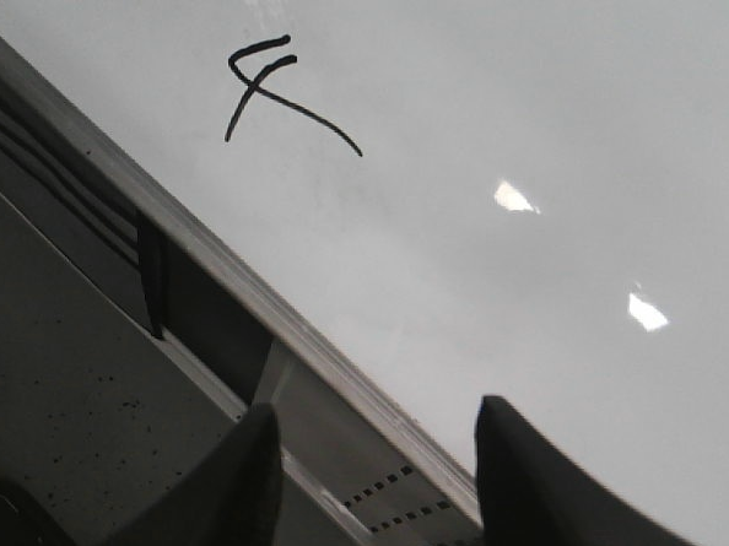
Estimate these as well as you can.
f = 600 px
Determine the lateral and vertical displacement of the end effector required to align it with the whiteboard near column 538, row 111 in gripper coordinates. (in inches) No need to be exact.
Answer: right 3in; up 2in
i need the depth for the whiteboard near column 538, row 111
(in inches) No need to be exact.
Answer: about 11in
